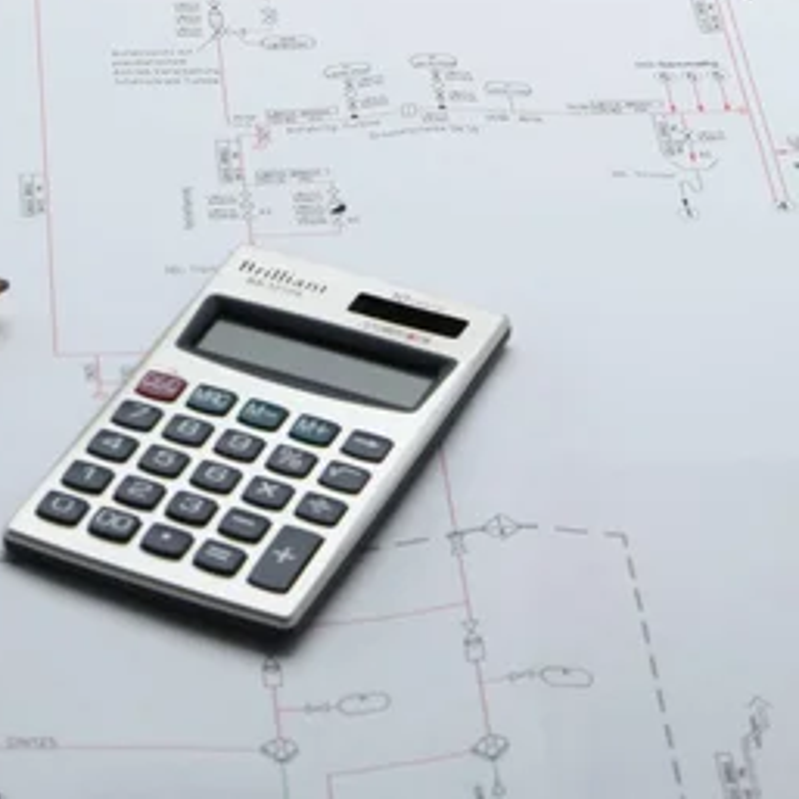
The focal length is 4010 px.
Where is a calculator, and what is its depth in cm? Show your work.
Pixel: (259, 439)
Opposite edges: (23, 558), (477, 309)
Span in pixels = √((477 − 23)² + (558 − 309)²) = 518 px
Real span ≈ 11.5 cm
Depth = focal length × real span ÷ span in pixels = 4010 × 11.5 ÷ 518 = 89.0 cm
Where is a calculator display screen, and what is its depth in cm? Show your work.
Pixel: (315, 359)
Opposite edges: (194, 327), (433, 387)
Span in pixels = √((433 − 194)² + (387 − 327)²) = 246 px
Real span ≈ 5.6 cm
Depth = focal length × real span ÷ span in pixels = 4010 × 5.6 ÷ 246 = 91.3 cm
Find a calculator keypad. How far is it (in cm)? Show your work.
Pixel: (216, 480)
Opposite edges: (63, 477), (365, 486)
Span in pixels = √((365 − 63)² + (486 − 477)²) = 302 px
Real span ≈ 6.6 cm
Depth = focal length × real span ÷ span in pixels = 4010 × 6.6 ÷ 302 = 87.6 cm
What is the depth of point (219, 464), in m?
0.882
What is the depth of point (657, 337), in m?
0.930
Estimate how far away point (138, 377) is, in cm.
90.8
